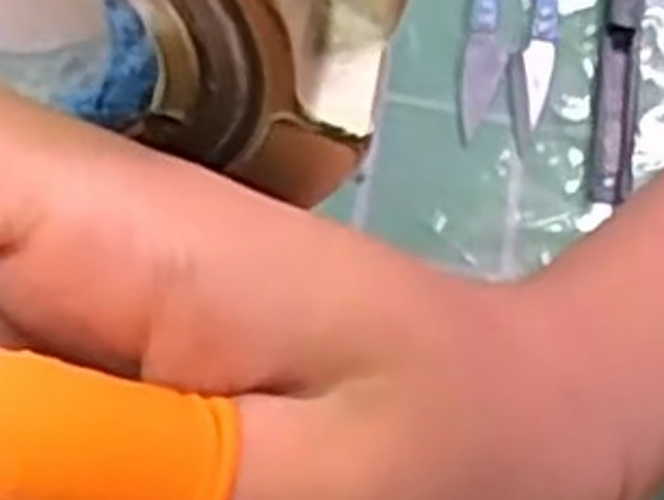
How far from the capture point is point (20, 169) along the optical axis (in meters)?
0.17

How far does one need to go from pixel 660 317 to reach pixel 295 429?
0.08 m

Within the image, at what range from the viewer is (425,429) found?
0.18m

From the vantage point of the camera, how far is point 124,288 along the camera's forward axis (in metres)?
0.17

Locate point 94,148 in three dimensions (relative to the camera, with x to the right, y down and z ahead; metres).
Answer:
(-0.031, -0.013, 0.179)

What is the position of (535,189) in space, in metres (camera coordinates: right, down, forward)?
(0.053, -0.016, 0.357)

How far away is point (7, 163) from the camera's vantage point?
0.17 metres

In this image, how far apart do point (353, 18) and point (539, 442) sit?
2.67 inches

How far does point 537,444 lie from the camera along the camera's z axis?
0.20 m

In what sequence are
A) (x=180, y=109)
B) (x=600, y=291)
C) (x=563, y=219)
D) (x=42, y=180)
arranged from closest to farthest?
(x=42, y=180) → (x=180, y=109) → (x=600, y=291) → (x=563, y=219)

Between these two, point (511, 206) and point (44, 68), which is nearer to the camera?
point (44, 68)

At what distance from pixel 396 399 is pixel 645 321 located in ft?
0.22

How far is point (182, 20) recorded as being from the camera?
0.587 feet

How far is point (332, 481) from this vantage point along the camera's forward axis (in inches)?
6.83

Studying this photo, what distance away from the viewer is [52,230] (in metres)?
0.17

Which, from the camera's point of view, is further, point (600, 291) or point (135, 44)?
point (600, 291)

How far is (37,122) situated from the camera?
18.0 centimetres

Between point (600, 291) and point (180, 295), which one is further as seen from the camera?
point (600, 291)

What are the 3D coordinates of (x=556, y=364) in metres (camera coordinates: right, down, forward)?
(0.034, 0.017, 0.207)

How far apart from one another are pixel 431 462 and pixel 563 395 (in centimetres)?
3.1

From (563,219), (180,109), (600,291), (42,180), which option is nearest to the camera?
(42,180)

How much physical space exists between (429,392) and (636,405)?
0.163 feet
